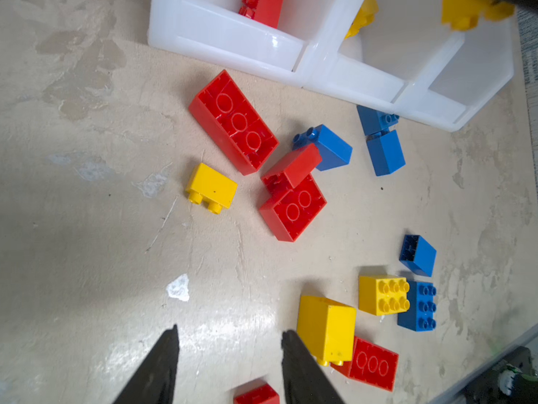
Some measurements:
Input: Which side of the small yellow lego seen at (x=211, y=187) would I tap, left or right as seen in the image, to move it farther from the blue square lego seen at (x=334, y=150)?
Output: right
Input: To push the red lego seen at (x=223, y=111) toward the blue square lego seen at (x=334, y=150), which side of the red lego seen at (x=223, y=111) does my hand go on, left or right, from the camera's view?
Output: left
